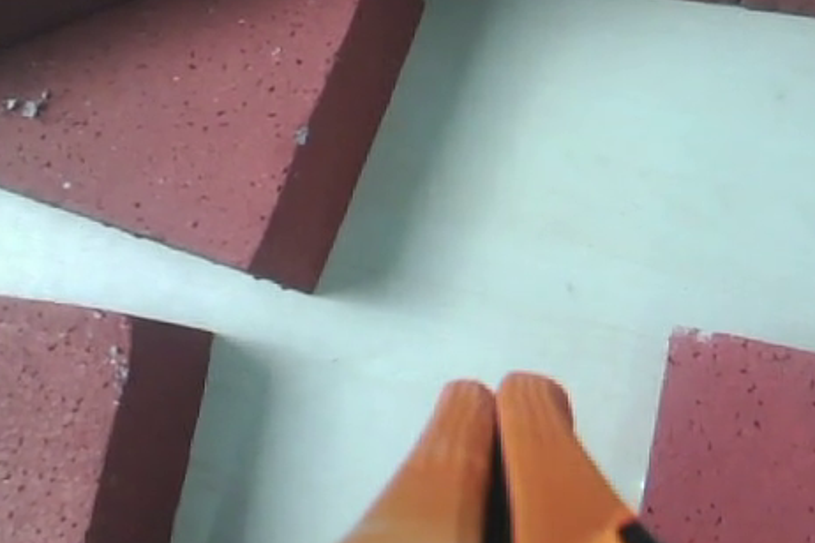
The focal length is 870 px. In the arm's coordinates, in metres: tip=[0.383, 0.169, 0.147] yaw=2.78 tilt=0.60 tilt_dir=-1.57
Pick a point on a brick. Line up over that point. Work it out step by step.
Brick: pixel (210, 117)
Spot straight below the gripper: (612, 413)
Offset right in the image ≈ -0.124 m
Offset up in the image ≈ 0.091 m
Image right, in the arm's axes = (cos(yaw), sin(yaw)) = (cos(2.78), sin(2.78)) = (-0.935, 0.354)
Image up, in the arm's axes = (-sin(yaw), cos(yaw)) = (-0.354, -0.935)
Move = offset right * image right + offset up * image up = -0.124 * (-0.935, 0.354) + 0.091 * (-0.354, -0.935) = (0.084, -0.129) m
Target = tip + move = (0.383, 0.169) + (0.084, -0.129) = (0.467, 0.040) m
Length of the move = sqrt(0.084^2 + (-0.129)^2) = 0.154 m
Lined up to begin with (within 0.02 m)? 0.154 >= 0.02, so no
